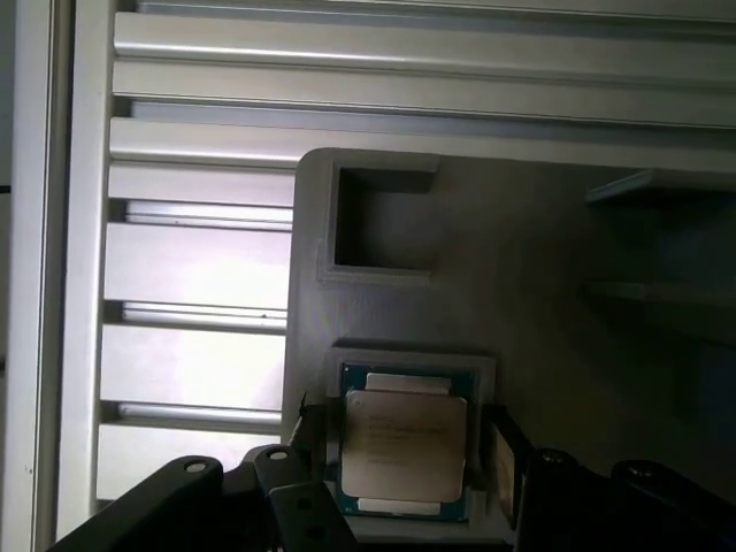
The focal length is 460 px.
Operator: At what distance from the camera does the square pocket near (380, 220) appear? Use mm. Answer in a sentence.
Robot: The distance from the camera to the square pocket near (380, 220) is 166 millimetres.
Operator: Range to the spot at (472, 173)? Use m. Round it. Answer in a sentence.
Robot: The spot at (472, 173) appears at a camera distance of 0.17 metres.
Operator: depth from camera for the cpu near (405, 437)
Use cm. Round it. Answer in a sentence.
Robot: Relative to the camera, the cpu near (405, 437) sits at a depth of 16 centimetres.
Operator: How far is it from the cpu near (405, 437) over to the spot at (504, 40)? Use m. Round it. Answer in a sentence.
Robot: The 3D distance between the cpu near (405, 437) and the spot at (504, 40) comes to 0.15 metres.
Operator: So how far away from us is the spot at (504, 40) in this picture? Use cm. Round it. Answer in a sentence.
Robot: Relative to the camera, the spot at (504, 40) sits at a depth of 17 centimetres.
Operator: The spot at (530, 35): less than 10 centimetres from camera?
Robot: No.
